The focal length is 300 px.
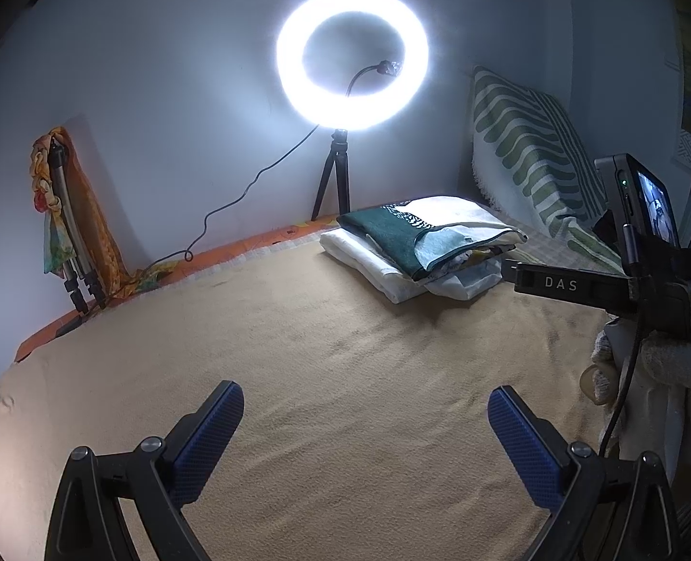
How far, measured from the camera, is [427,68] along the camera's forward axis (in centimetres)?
55.1

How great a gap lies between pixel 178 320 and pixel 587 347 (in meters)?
0.526

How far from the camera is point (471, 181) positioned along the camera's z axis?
77.0 cm

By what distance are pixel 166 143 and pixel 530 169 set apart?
0.797 m

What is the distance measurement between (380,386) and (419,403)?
0.133 ft

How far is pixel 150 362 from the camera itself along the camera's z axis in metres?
0.289

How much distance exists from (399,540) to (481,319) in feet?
0.879

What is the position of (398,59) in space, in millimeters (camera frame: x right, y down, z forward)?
(99, -444, 460)

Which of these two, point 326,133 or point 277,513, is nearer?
point 277,513

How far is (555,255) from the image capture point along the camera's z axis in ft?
1.564

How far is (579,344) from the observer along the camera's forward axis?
26.5 centimetres

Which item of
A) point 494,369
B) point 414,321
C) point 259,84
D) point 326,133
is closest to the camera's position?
point 494,369

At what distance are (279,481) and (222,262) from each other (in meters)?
0.397

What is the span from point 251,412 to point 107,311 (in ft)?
1.204

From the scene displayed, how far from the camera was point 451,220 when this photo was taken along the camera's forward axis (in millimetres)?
459

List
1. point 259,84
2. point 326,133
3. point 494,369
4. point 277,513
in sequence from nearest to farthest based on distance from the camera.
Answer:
point 277,513
point 494,369
point 259,84
point 326,133

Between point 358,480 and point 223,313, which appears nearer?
point 358,480

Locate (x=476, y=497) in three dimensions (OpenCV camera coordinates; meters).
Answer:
(0.093, 0.157, 0.155)

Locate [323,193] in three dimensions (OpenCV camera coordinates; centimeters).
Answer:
(-4.6, -18.1, 59.8)

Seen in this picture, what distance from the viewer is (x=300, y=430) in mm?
223

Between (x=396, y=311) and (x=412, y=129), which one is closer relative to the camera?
(x=396, y=311)

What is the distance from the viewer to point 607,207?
0.699 metres

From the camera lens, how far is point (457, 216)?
47.0 centimetres
